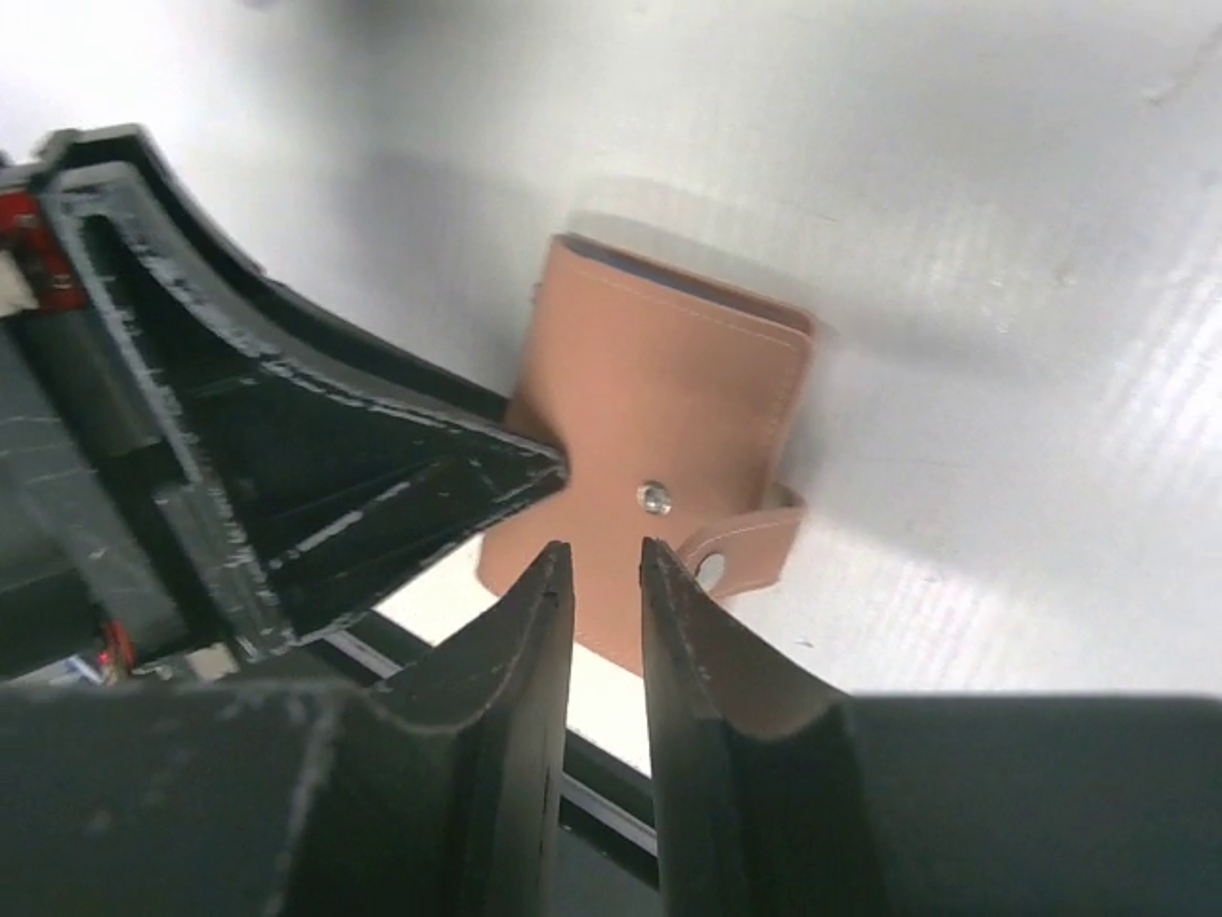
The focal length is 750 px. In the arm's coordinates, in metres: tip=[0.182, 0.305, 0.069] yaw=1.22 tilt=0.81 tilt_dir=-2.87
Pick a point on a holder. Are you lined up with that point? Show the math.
Holder: at (659, 392)
Spot straight below the gripper: (690, 507)
Gap right in the picture ≈ -0.008 m
Gap up in the picture ≈ 0.028 m
Picture right, in the arm's axes = (cos(yaw), sin(yaw)) = (cos(1.22), sin(1.22)) = (0.344, 0.939)
Picture up, in the arm's axes = (-sin(yaw), cos(yaw)) = (-0.939, 0.344)
Move = gap right × picture right + gap up × picture up = -0.008 × (0.344, 0.939) + 0.028 × (-0.939, 0.344) = (-0.029, 0.002) m
New position = tip + move = (0.182, 0.305) + (-0.029, 0.002) = (0.153, 0.307) m
Distance to move = √((-0.029)² + 0.002²) = 0.029 m
Lined up (within 0.02 m)? 0.029 ≥ 0.02, so no
